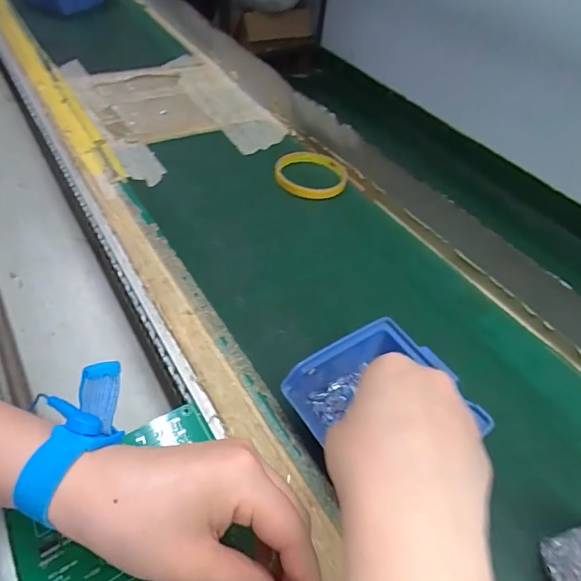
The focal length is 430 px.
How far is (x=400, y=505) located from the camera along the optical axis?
150 millimetres

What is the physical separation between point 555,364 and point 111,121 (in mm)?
568

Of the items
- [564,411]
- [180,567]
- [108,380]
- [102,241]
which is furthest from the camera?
[102,241]

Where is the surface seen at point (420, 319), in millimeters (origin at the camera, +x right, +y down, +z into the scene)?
(115, 26, 383)

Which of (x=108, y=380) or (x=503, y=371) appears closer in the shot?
(x=108, y=380)

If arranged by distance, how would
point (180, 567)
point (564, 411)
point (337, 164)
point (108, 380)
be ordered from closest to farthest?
1. point (180, 567)
2. point (108, 380)
3. point (564, 411)
4. point (337, 164)

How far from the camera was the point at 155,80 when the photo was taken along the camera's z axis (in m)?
0.639

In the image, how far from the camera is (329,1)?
2.000 meters

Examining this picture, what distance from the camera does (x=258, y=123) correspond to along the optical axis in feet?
1.918

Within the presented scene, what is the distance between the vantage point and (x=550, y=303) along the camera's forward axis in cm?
35.8

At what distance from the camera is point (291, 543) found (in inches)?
7.49

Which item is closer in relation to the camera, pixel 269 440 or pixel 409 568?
pixel 409 568

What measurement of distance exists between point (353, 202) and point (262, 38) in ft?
6.983

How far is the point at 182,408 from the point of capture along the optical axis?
30.8 cm

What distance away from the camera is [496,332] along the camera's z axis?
378 millimetres

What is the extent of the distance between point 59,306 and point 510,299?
0.479 m

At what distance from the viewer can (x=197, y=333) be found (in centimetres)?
34.0

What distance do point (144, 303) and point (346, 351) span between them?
0.178 metres

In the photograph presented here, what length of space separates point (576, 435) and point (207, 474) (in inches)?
11.07

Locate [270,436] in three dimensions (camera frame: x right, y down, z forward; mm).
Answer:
(-14, 98, 291)

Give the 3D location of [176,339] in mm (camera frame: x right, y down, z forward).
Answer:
(-89, 39, 337)

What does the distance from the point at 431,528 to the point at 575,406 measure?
258mm
